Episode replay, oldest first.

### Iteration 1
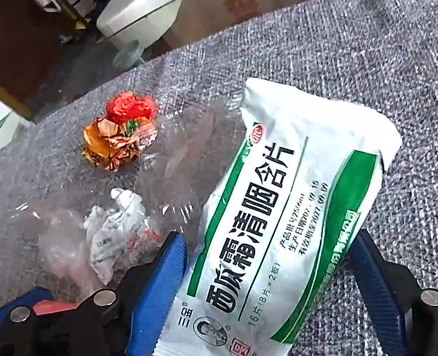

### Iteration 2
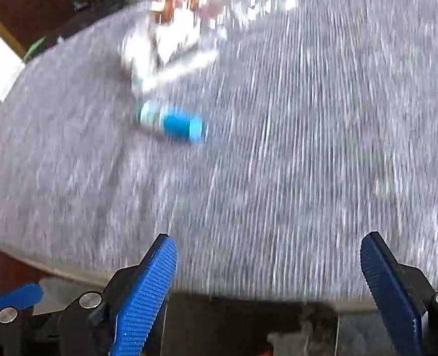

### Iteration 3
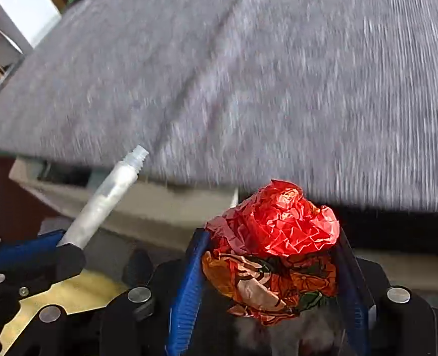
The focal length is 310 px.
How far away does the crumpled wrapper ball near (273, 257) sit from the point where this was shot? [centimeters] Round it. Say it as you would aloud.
eleven centimetres
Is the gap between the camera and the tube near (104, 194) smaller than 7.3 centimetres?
no
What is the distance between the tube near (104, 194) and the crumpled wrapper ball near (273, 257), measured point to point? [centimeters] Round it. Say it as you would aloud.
ten centimetres
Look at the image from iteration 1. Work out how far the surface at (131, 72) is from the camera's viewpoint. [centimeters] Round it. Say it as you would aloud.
twenty-nine centimetres
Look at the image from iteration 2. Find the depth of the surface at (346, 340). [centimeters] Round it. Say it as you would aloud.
forty-three centimetres
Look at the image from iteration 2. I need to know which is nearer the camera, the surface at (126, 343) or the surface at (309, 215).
the surface at (126, 343)
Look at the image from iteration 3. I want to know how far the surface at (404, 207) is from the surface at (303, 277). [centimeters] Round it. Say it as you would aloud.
eight centimetres
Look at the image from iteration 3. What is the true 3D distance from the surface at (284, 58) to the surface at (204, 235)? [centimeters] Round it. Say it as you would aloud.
eighteen centimetres
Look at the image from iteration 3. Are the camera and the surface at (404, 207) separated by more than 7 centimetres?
yes
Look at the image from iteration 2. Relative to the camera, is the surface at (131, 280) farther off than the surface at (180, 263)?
no
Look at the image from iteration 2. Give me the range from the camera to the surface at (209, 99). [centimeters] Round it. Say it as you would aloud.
twenty-four centimetres
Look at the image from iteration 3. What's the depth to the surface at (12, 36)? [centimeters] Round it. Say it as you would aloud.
one hundred thirty-seven centimetres
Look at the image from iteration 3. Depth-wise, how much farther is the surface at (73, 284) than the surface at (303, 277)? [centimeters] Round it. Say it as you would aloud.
twenty-nine centimetres
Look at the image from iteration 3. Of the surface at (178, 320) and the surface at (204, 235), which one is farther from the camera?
the surface at (204, 235)
